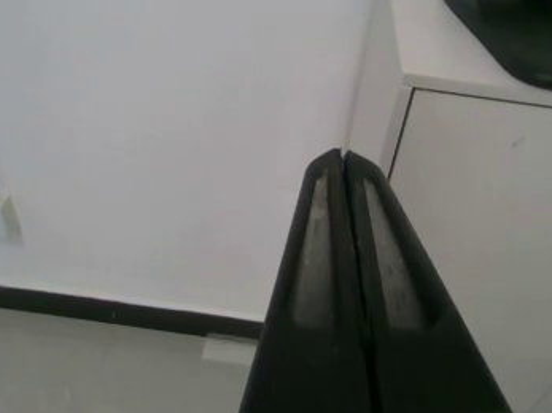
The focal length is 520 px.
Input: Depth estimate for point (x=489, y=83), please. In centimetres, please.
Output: That's 36.3 centimetres.
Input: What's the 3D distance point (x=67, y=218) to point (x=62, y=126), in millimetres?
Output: My estimate is 199 millimetres.
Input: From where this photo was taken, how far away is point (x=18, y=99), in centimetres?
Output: Roughly 77.1 centimetres from the viewpoint.
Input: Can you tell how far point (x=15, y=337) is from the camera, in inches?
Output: 41.6 inches from the camera.
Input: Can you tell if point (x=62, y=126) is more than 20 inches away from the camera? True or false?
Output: true
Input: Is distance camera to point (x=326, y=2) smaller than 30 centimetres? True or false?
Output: false
